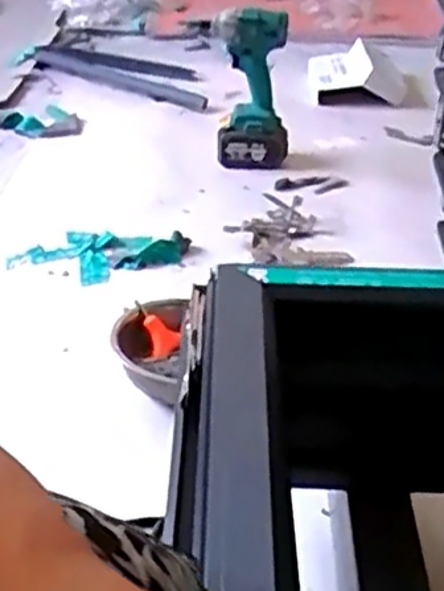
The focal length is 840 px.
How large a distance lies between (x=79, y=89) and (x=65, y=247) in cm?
73.2

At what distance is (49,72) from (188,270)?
0.897m

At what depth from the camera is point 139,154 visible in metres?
1.574

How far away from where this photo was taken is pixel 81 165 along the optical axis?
5.117 ft

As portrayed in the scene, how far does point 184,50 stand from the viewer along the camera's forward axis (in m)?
2.085

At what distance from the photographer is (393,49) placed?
193.3cm

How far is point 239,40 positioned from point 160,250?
0.428 metres

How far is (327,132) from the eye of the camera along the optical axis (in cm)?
166.4

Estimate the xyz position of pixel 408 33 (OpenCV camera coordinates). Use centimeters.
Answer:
(42.6, -59.5, 197.0)

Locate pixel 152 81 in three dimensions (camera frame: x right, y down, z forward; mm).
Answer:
(-151, -462, 1850)

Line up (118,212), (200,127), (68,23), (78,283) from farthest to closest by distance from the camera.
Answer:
(68,23)
(200,127)
(118,212)
(78,283)

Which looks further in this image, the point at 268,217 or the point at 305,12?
the point at 305,12

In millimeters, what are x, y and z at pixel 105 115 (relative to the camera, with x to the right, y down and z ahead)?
(-241, -368, 1748)

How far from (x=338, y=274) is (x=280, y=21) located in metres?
0.866

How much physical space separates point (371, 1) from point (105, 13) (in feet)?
2.285

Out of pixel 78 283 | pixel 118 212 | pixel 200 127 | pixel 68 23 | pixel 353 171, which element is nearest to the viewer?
pixel 78 283

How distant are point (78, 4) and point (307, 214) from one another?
1242mm

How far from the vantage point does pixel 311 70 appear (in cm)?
187.6

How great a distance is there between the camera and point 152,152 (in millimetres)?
1579

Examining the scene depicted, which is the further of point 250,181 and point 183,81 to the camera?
point 183,81

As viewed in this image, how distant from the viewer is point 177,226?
51.10 inches

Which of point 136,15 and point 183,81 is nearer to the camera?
point 183,81

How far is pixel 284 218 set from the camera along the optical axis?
135.5cm
